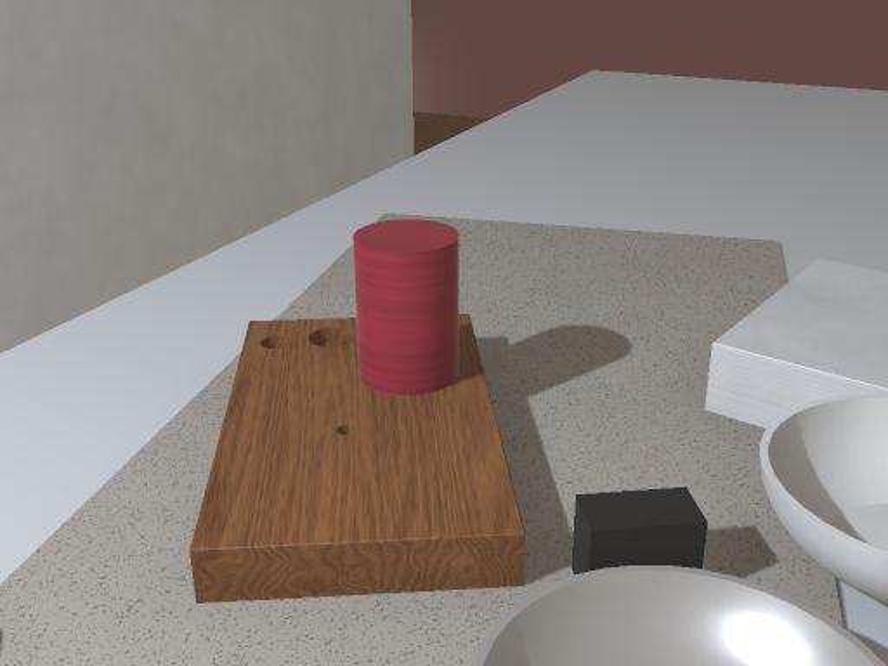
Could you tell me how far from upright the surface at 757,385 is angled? 0 degrees
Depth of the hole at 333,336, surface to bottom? 0.008 m
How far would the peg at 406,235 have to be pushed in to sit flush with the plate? 0.065 m
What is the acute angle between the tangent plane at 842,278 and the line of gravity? 90 degrees
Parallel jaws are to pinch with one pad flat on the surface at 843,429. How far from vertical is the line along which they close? 66 degrees
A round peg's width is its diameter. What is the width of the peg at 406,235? 0.045 m
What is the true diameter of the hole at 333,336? 0.024 m
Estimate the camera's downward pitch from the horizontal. 24 degrees
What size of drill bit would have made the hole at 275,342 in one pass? 0.015 m
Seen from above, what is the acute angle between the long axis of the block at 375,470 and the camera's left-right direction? 86 degrees
